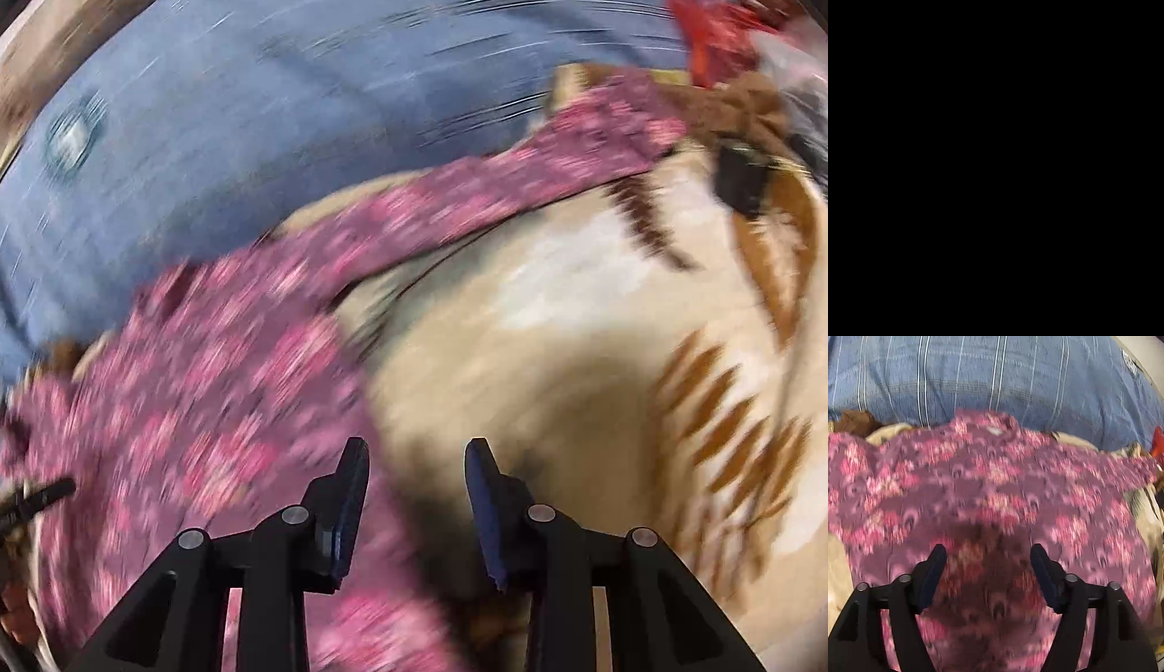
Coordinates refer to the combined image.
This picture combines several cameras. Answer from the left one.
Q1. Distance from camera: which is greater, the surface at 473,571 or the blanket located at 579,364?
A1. blanket located at 579,364

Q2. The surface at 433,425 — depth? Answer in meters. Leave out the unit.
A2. 0.166

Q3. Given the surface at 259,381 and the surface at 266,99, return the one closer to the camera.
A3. surface at 259,381

